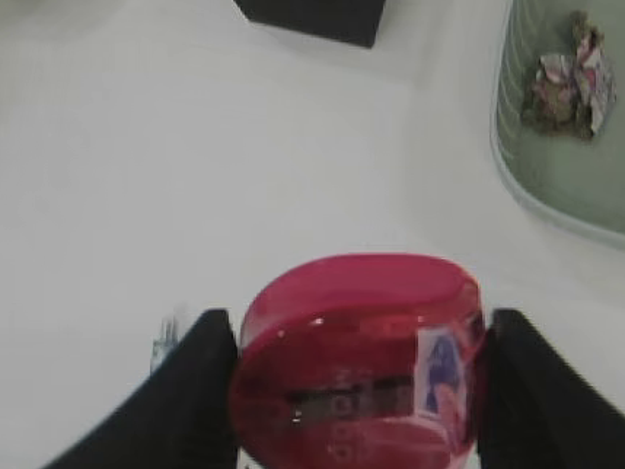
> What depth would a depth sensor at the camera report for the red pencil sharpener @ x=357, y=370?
The red pencil sharpener @ x=357, y=370 has a depth from the camera of 10.9 cm.
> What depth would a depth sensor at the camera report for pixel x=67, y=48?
Pixel x=67, y=48 has a depth from the camera of 40.3 cm.
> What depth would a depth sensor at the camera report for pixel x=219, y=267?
Pixel x=219, y=267 has a depth from the camera of 36.7 cm.
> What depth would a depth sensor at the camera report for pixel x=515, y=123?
Pixel x=515, y=123 has a depth from the camera of 31.4 cm.
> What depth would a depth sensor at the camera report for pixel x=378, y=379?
Pixel x=378, y=379 has a depth from the camera of 10.9 cm.
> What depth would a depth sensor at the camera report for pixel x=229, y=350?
Pixel x=229, y=350 has a depth from the camera of 10.5 cm.
